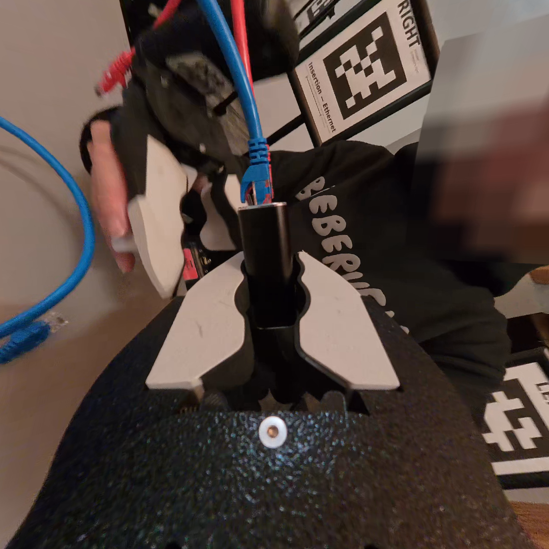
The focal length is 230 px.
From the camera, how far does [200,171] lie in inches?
7.24

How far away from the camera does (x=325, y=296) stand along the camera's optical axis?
0.093 meters

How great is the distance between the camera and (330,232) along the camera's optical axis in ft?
1.185

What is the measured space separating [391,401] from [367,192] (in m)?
0.349

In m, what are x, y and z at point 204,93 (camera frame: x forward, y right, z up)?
(0.182, -0.055, 0.143)

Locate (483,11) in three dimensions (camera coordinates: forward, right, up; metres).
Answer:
(1.957, 1.774, 2.231)

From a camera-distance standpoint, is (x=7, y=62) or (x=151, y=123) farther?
(x=7, y=62)

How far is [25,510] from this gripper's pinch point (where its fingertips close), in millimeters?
221

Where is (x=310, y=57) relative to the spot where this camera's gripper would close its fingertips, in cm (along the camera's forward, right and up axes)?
(44.5, 9.1, 54.3)

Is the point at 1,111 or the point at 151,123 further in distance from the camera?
the point at 1,111

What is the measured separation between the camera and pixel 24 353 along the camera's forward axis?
163 mm

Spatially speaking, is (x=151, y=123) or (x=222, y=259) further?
(x=222, y=259)

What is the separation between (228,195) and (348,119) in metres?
0.579

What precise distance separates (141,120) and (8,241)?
0.147 meters

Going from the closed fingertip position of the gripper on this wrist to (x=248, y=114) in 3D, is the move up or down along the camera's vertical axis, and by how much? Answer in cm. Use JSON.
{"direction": "up", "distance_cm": 5.7}

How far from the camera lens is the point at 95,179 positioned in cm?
14.1

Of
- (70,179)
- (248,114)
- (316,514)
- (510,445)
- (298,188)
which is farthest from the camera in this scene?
(510,445)

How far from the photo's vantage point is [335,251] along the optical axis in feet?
1.170

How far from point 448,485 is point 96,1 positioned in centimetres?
60.3

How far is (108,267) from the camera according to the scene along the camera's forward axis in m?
0.231

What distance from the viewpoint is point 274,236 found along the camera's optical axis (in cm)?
10.0

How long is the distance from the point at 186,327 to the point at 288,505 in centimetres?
5.5

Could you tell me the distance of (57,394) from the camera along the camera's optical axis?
0.563ft

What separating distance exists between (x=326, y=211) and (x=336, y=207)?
0.050 ft

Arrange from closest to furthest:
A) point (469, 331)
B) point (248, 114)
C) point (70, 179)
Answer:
point (248, 114)
point (70, 179)
point (469, 331)

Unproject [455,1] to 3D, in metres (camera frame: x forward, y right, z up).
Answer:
(2.010, 1.576, 2.384)

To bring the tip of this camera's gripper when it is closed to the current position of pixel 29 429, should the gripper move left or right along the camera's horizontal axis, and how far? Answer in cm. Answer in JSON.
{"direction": "left", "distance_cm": 16.4}
